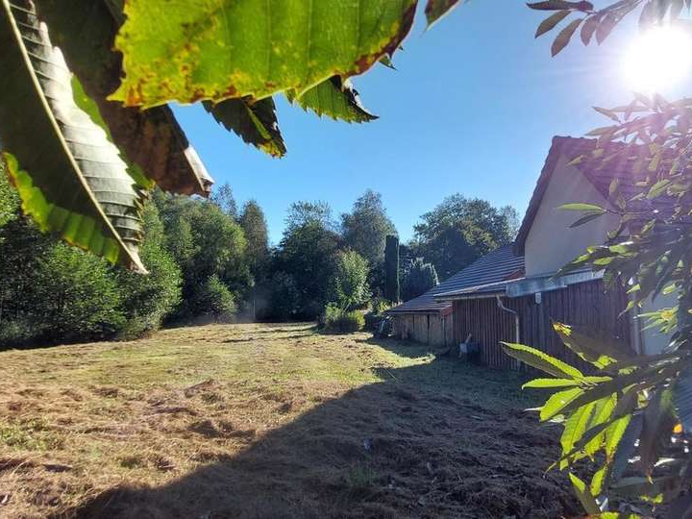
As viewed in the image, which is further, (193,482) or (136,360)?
(136,360)

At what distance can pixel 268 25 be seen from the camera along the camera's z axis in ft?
0.74

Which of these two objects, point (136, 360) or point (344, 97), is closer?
point (344, 97)

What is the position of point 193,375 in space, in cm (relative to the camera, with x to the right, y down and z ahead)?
(-310, 239, 939)

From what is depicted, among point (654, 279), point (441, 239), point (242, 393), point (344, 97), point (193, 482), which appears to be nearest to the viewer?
point (344, 97)

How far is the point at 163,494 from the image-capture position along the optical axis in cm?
378

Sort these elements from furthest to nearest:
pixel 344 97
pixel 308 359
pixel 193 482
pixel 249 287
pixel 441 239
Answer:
pixel 441 239 → pixel 249 287 → pixel 308 359 → pixel 193 482 → pixel 344 97

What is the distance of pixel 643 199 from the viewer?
5.56 feet

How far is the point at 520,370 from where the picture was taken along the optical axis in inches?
366

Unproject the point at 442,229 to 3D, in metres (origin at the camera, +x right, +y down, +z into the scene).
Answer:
(9.76, -2.99, 43.67)

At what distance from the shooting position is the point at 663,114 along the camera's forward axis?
1.51 meters

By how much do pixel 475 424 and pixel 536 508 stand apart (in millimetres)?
2227

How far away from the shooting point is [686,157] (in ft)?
5.10

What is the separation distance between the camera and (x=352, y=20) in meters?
0.22

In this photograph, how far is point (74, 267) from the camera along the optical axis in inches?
718

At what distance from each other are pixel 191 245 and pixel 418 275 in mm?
15585

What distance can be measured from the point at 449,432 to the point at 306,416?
1874 millimetres

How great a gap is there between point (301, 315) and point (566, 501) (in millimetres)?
29947

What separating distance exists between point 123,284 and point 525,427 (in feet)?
64.1

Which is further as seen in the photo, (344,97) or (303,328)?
(303,328)

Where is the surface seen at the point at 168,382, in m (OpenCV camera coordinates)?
(-3.35, 2.35, 8.75)

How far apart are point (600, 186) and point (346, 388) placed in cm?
524

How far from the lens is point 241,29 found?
226 millimetres
